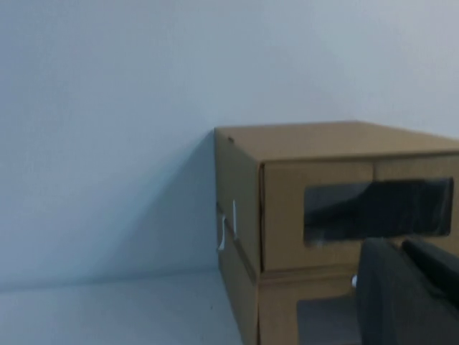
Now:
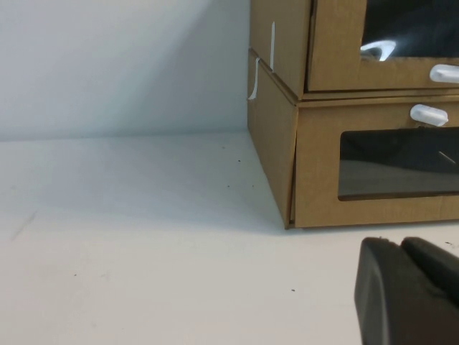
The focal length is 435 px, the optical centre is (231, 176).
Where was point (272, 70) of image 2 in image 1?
[236, 236]
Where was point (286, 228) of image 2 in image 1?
out of view
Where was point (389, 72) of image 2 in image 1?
[329, 254]
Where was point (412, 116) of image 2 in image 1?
[353, 284]
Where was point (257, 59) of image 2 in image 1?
[223, 217]
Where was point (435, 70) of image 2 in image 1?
hidden
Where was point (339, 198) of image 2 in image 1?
out of view
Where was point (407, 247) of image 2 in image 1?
on the gripper
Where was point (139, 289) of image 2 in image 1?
out of view
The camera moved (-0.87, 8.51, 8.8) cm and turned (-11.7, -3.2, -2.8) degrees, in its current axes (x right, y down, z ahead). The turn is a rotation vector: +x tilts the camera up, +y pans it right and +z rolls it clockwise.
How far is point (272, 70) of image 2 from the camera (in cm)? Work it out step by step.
Match in image 1: (236, 236)
Lens distortion: small
Corrected for the turn = (236, 236) rotated by (11.7, 3.2, 2.8) degrees = (260, 148)
Parallax in y = 148 − 70 = 78 px
Pixels from centre = 148 − 176 = -28 px
Depth = (focal length × move down − pixels from centre × move ahead) ÷ parallax = (435 × 8.51 − (-28) × 8.8) ÷ 78 = (3701.85 − (-246.4)) ÷ 78 = 3948.25 ÷ 78 = 50.6 cm
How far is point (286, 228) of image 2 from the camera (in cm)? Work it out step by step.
Match in image 1: out of view, so can't triangulate
Depth by eye ≈ 47.3 cm
